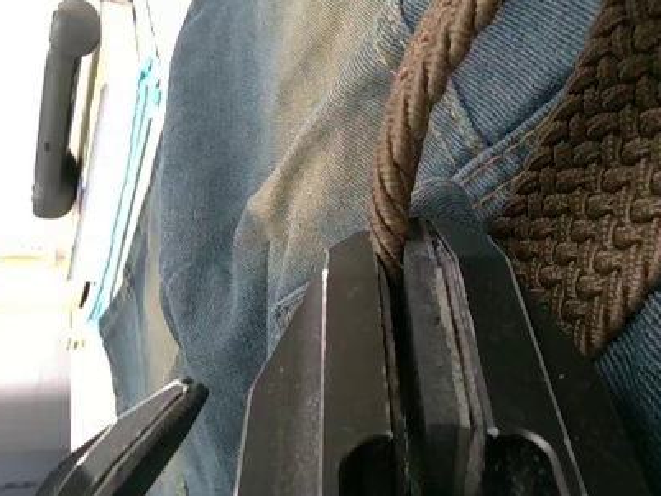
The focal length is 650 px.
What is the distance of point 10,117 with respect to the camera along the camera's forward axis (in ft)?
2.281

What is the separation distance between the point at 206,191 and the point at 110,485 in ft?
0.423

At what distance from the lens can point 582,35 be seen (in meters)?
0.101

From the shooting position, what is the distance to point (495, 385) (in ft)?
0.202

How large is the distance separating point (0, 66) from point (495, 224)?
0.677m

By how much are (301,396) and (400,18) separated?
115mm

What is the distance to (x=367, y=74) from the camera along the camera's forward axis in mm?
167

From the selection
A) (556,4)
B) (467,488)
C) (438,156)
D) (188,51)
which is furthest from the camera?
(188,51)

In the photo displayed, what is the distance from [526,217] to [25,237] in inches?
31.65

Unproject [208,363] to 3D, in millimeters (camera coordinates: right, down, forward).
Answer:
(-49, 46, 261)

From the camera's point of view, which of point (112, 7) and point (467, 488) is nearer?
point (467, 488)

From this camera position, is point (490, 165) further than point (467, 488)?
Yes

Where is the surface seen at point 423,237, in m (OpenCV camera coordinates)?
(0.013, -0.002, 0.090)

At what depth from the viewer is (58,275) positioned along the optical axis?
0.810m

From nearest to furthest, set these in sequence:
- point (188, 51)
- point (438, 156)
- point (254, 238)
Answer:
point (438, 156)
point (254, 238)
point (188, 51)

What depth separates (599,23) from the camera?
8.8 centimetres

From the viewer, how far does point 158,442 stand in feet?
0.573

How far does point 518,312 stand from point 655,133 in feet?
0.106

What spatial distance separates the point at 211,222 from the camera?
0.261 meters

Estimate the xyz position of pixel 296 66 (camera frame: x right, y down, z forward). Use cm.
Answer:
(-1.2, -6.3, 22.3)

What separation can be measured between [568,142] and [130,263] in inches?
18.49

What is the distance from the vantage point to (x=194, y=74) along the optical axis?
314 mm

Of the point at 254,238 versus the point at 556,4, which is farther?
the point at 254,238
